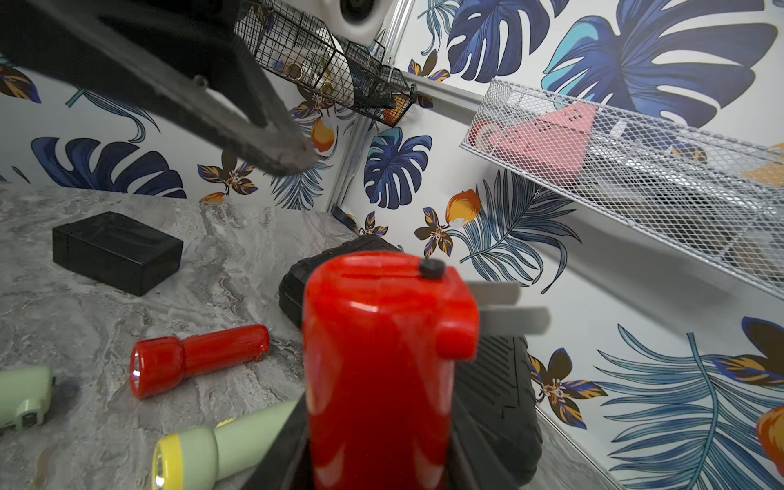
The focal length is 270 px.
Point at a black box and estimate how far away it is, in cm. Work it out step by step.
Location: (114, 250)
Opposite edges: (102, 282), (128, 217)
Apparent span = √((128 - 102)² + (282 - 217)²) = 70 px
Real span ≈ 8.5 cm
Depth = focal length × real span / apparent span = 270 × 8.5 / 70 = 32.8 cm
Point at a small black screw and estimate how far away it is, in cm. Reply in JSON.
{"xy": [430, 268], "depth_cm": 7.5}
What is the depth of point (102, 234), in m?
0.331
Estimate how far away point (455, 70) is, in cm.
62.4
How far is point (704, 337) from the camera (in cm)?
37.3
